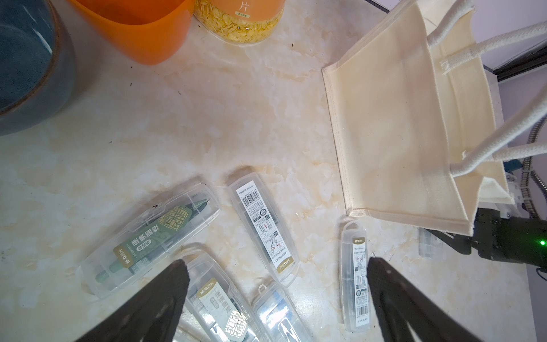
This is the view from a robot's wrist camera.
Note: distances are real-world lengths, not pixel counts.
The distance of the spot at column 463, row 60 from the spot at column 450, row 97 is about 41 millimetres.
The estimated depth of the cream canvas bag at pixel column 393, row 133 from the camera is 227 millimetres.
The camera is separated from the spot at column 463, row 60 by 233 millimetres.
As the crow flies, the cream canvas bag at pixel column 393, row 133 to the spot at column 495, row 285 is 494 millimetres.
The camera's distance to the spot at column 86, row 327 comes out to 178 millimetres.
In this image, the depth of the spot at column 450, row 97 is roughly 254 millimetres.
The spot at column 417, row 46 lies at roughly 198 millimetres from the camera.
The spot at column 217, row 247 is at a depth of 229 millimetres.
